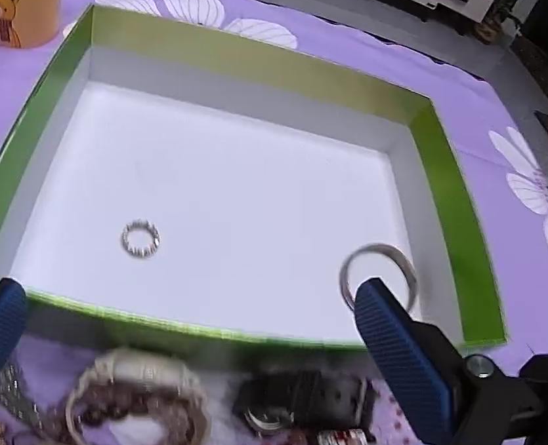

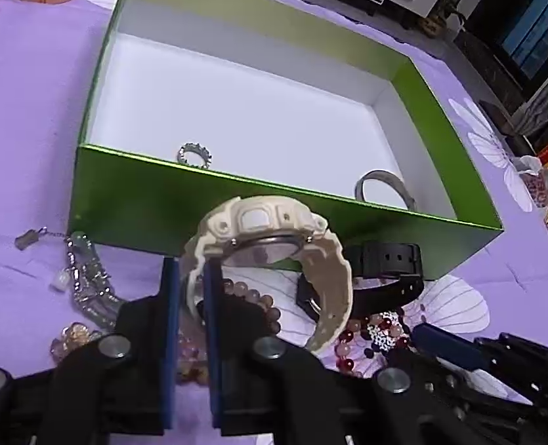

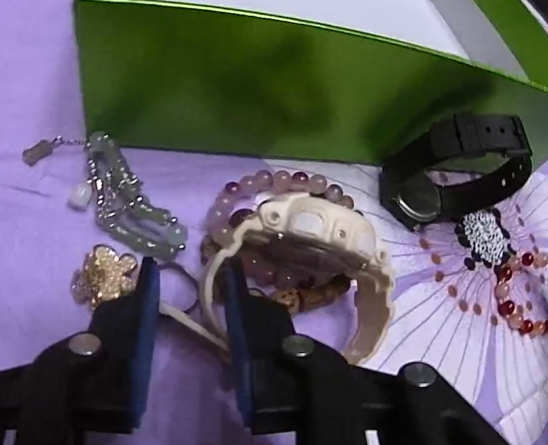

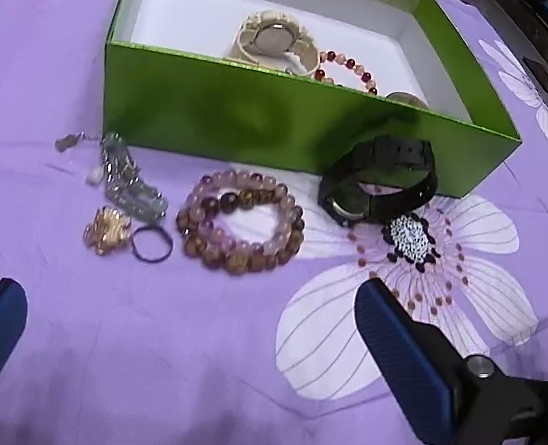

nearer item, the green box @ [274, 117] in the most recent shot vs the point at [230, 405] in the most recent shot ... the point at [230, 405] in the most recent shot
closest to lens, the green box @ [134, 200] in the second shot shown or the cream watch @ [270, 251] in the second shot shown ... the cream watch
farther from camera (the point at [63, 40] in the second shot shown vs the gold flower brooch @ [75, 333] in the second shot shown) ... the point at [63, 40] in the second shot shown
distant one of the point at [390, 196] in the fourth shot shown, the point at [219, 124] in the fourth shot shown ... the point at [390, 196] in the fourth shot shown
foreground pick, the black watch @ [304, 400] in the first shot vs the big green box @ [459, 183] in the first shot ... the black watch
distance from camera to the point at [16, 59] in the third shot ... 15.7 cm
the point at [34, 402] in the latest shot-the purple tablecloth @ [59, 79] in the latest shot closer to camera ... the point at [34, 402] in the latest shot
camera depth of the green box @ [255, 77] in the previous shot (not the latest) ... 13.1 cm
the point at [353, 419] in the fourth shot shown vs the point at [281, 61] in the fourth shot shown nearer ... the point at [353, 419] in the fourth shot shown
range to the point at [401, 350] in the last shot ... 9.2 cm
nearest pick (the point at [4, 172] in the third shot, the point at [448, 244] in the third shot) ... the point at [4, 172] in the third shot
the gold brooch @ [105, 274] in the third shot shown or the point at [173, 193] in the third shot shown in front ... the gold brooch @ [105, 274] in the third shot shown
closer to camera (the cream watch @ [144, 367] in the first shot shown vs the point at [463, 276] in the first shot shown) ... the cream watch @ [144, 367] in the first shot shown
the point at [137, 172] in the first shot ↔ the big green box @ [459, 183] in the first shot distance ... 22.4 cm
